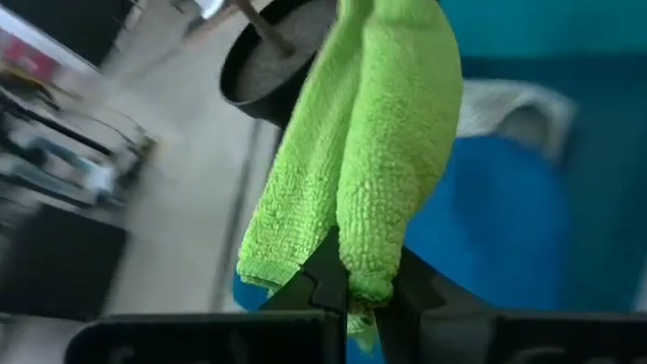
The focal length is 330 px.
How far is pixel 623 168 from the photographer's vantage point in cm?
17.3

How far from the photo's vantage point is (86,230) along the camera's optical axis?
6.313 ft

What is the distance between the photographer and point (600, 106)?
0.634 ft

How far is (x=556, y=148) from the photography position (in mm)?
195

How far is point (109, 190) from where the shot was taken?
7.842 ft

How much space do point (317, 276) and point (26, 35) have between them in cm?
427.0

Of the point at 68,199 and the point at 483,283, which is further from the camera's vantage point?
the point at 68,199

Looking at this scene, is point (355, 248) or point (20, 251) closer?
point (355, 248)

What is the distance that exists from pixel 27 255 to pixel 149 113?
1.416 meters

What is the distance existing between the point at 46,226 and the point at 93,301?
1.580ft

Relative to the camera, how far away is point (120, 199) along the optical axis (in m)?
2.421

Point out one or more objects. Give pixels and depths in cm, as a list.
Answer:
- grey-white towel (508, 105): 21.8 cm
- green towel (365, 268): 7.5 cm
- blue towel (488, 223): 19.4 cm

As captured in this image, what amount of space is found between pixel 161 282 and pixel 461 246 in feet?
6.097

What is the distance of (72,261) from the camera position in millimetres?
1794

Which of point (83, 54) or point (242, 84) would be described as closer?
point (242, 84)

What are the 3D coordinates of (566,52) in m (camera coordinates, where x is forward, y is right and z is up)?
(0.220, 0.162, 0.087)

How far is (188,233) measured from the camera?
70.26 inches

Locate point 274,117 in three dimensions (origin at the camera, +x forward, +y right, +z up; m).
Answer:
(0.263, -0.038, 0.051)
